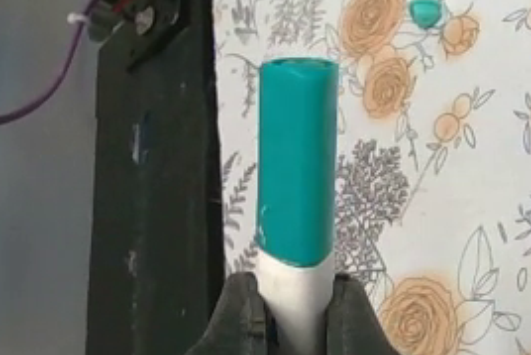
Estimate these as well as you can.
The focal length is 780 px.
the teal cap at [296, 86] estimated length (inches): 1.2
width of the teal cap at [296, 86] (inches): 0.5
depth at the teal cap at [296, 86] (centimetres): 11.5
